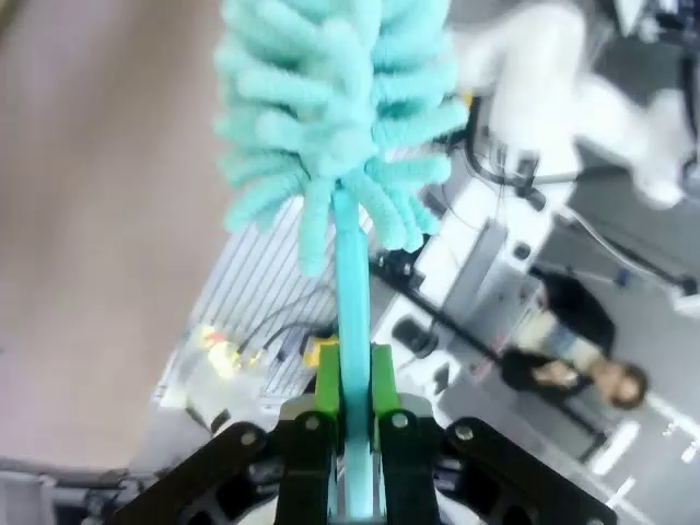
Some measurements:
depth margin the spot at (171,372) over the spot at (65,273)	35 cm.
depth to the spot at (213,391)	76 cm.
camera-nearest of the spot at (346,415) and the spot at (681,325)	The spot at (346,415).
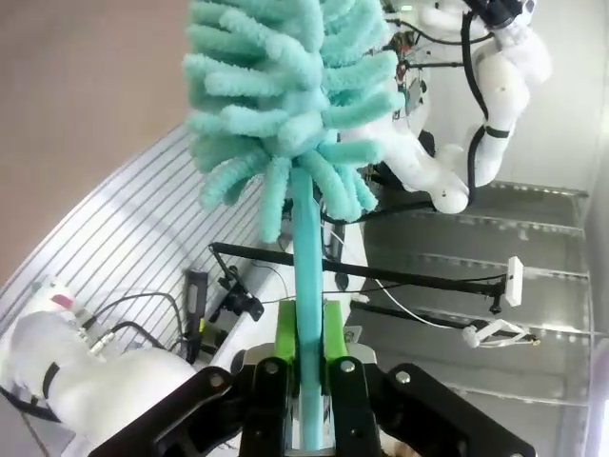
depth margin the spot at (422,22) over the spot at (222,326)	58 cm.
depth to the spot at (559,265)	253 cm.
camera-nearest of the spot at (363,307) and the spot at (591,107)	The spot at (363,307).
